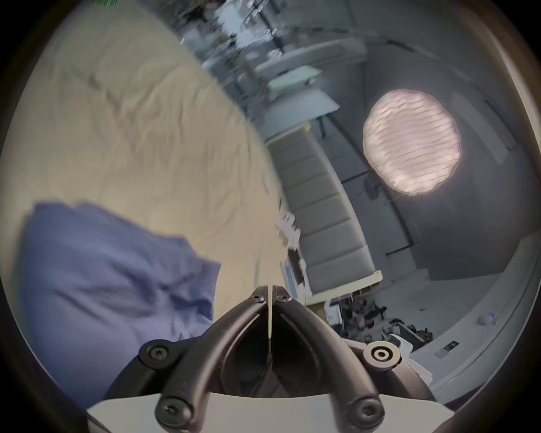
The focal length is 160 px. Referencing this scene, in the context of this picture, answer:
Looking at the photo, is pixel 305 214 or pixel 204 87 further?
pixel 305 214

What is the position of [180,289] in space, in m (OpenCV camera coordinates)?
(-0.115, 0.092, 0.171)

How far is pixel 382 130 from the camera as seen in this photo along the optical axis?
983mm

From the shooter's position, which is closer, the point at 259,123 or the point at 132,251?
the point at 132,251

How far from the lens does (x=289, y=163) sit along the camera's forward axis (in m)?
1.06

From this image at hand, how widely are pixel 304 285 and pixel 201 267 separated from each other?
55.7 centimetres

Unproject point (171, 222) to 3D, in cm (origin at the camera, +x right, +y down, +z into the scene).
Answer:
(-14.3, 0.8, 20.4)

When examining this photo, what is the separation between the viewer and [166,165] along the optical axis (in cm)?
22.3

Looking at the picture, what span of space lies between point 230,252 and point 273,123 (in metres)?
3.13

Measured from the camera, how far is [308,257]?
80.9cm

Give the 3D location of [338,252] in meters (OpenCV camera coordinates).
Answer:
(0.343, 0.180, 0.757)

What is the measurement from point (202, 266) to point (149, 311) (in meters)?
0.11

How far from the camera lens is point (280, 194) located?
0.97m

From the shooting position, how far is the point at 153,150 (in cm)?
20.1

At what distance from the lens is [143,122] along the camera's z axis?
18.2 centimetres

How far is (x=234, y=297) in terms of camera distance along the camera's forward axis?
0.27 m

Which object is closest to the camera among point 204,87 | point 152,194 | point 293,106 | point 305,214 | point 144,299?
point 144,299

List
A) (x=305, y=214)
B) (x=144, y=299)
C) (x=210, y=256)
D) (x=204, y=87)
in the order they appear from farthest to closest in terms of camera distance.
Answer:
(x=305, y=214) → (x=204, y=87) → (x=210, y=256) → (x=144, y=299)

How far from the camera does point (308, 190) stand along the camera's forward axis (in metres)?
0.94

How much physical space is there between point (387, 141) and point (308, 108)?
220.8cm

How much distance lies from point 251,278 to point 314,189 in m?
0.72

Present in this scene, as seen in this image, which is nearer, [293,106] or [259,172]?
[259,172]

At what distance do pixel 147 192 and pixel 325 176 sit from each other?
0.93m
